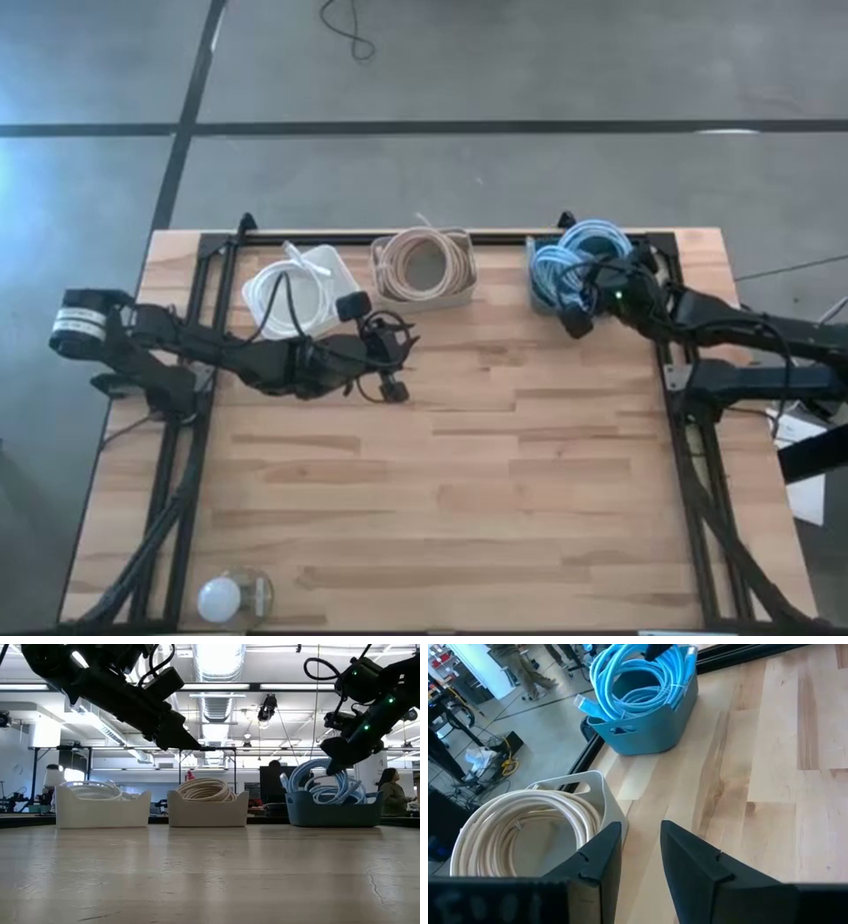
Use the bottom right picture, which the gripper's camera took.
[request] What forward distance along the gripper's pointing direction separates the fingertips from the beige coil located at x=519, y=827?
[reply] around 18.0 cm
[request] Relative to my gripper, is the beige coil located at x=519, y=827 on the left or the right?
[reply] left
